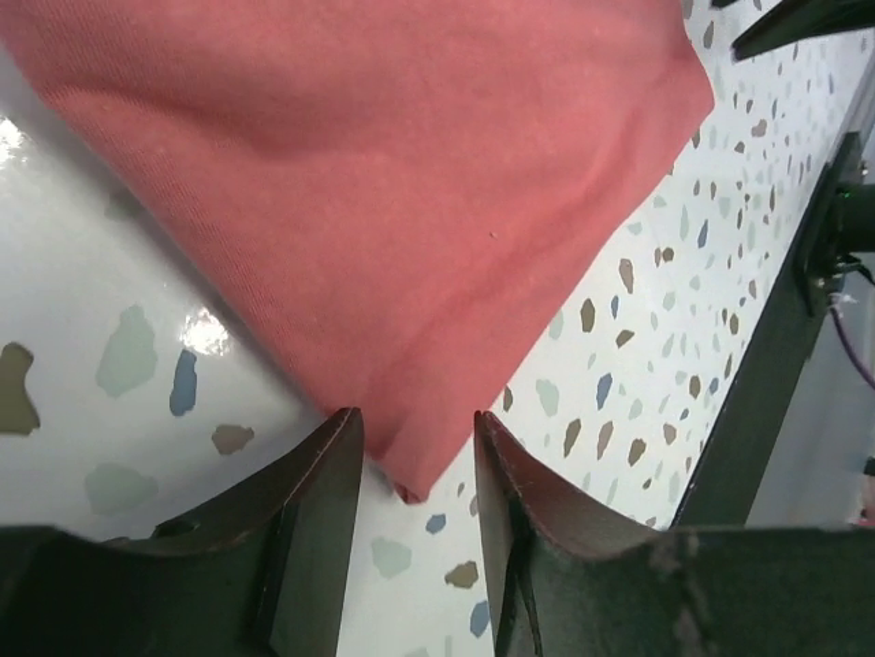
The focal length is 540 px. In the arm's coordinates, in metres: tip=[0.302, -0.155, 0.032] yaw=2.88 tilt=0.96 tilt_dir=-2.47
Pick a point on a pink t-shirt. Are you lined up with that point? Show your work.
Pink t-shirt: at (409, 204)
Going straight down, the gripper lands at: (371, 405)
Error right in the picture ~ 0.014 m
Error up in the picture ~ 0.062 m
Picture right, in the arm's axes = (cos(yaw), sin(yaw)) = (cos(2.88), sin(2.88)) = (-0.966, 0.259)
Picture up, in the arm's axes = (-sin(yaw), cos(yaw)) = (-0.259, -0.966)
Move = error right * picture right + error up * picture up = 0.014 * (-0.966, 0.259) + 0.062 * (-0.259, -0.966) = (-0.030, -0.056) m
New position = tip + move = (0.302, -0.155) + (-0.030, -0.056) = (0.272, -0.211) m
Length of the move = sqrt((-0.030)**2 + (-0.056)**2) = 0.064 m
Lined up (within 0.02 m)? 0.064 >= 0.02, so no
